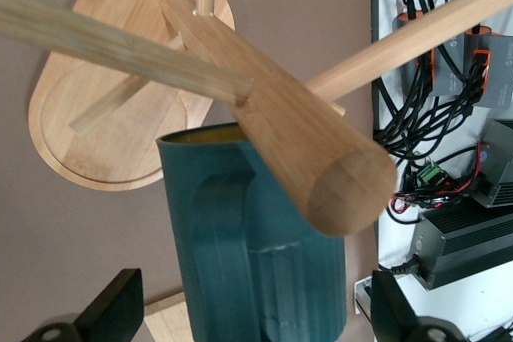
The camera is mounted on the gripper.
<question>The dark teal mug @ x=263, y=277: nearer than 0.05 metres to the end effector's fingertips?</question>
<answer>Yes</answer>
